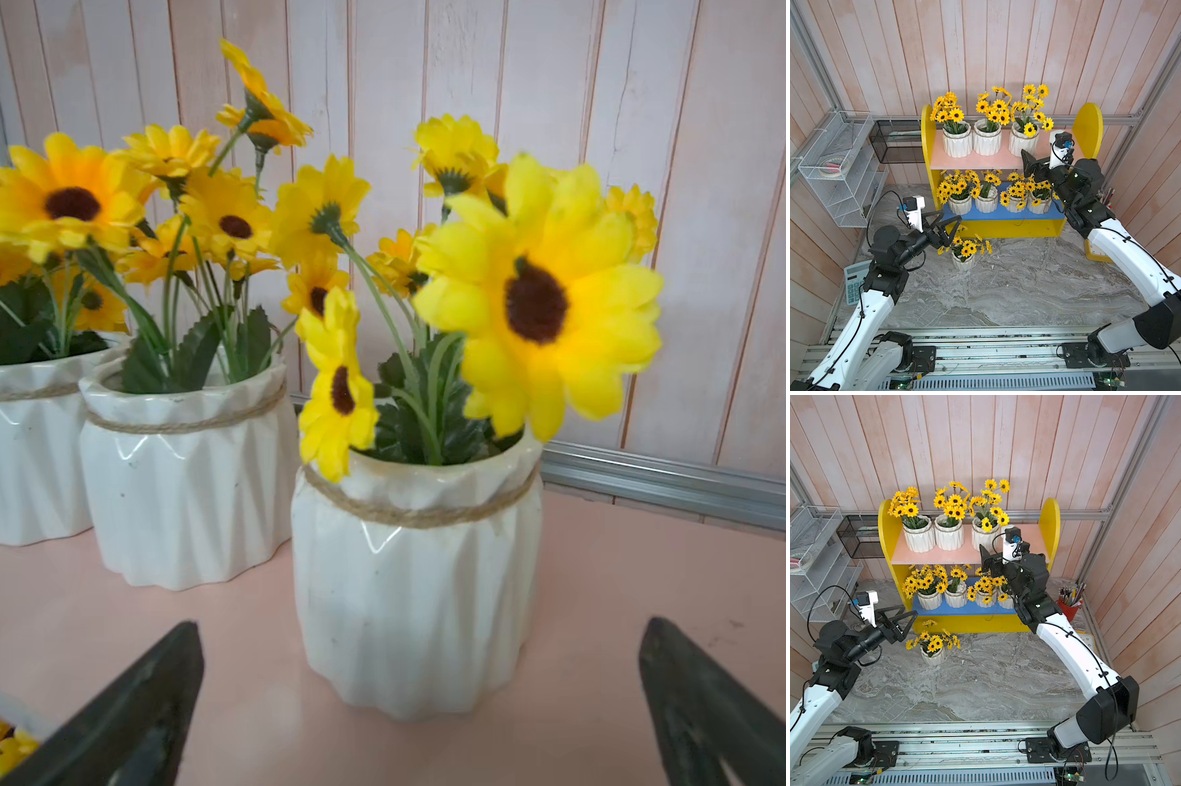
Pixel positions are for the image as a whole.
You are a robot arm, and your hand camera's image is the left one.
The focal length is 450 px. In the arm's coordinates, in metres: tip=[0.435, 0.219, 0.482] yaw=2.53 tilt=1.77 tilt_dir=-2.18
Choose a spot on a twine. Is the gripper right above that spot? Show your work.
Twine: at (419, 514)
Going straight down, the gripper lands at: (428, 647)
Offset right in the image ≈ -0.002 m
Offset up in the image ≈ 0.034 m
Image right, in the arm's axes = (cos(yaw), sin(yaw)) = (cos(2.53), sin(2.53)) = (-0.819, 0.574)
Image up, in the arm's axes = (-sin(yaw), cos(yaw)) = (-0.574, -0.819)
Move = offset right * image right + offset up * image up = -0.002 * (-0.819, 0.574) + 0.034 * (-0.574, -0.819) = (-0.018, -0.029) m
New position = tip + move = (0.435, 0.219) + (-0.018, -0.029) = (0.417, 0.190) m
Distance to move = sqrt((-0.018)^2 + (-0.029)^2) = 0.034 m
Lined up (within 0.02 m)? 0.034 >= 0.02, so no
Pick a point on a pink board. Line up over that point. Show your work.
Pink board: at (712, 621)
Going straight down, the gripper lands at: (428, 647)
Offset right in the image ≈ 0.127 m
Offset up in the image ≈ 0.088 m
Image right, in the arm's axes = (cos(yaw), sin(yaw)) = (cos(2.53), sin(2.53)) = (-0.819, 0.574)
Image up, in the arm's axes = (-sin(yaw), cos(yaw)) = (-0.574, -0.819)
Move = offset right * image right + offset up * image up = 0.127 * (-0.819, 0.574) + 0.088 * (-0.574, -0.819) = (-0.155, 0.001) m
New position = tip + move = (0.435, 0.219) + (-0.155, 0.001) = (0.280, 0.220) m
Distance to move = sqrt((-0.155)^2 + 0.001^2) = 0.155 m
Lined up already (within 0.02 m)? 0.155 >= 0.02, so no
